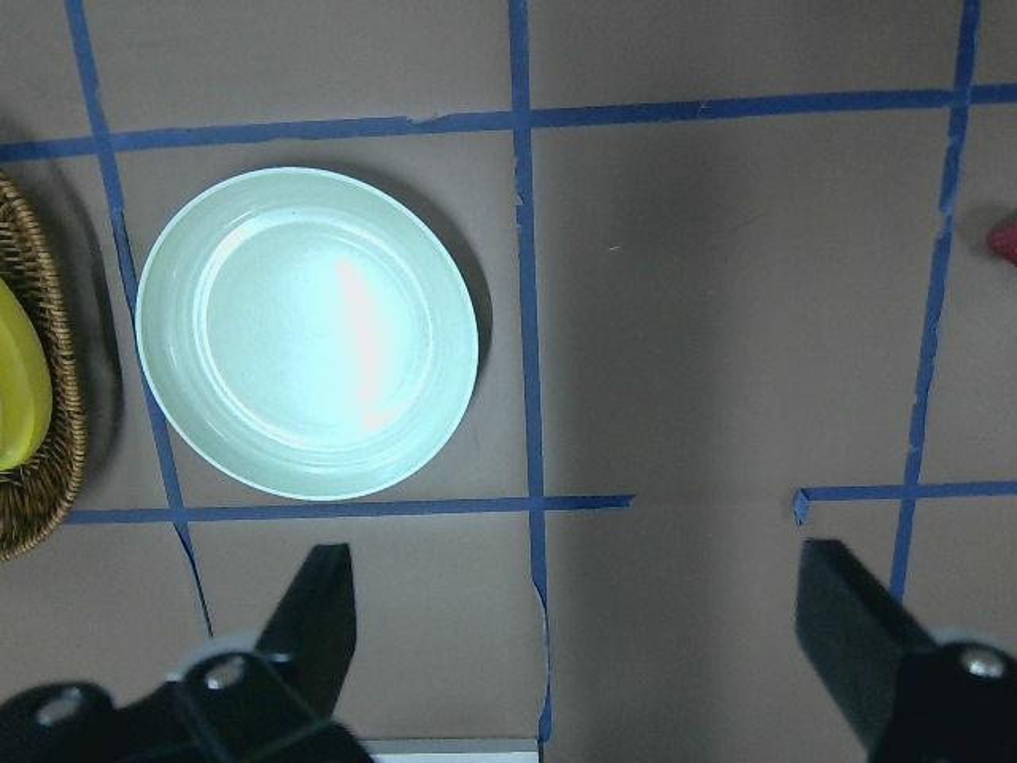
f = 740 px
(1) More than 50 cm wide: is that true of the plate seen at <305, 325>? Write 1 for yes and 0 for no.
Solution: 0
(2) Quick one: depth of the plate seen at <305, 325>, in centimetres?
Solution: About 44.6 cm.
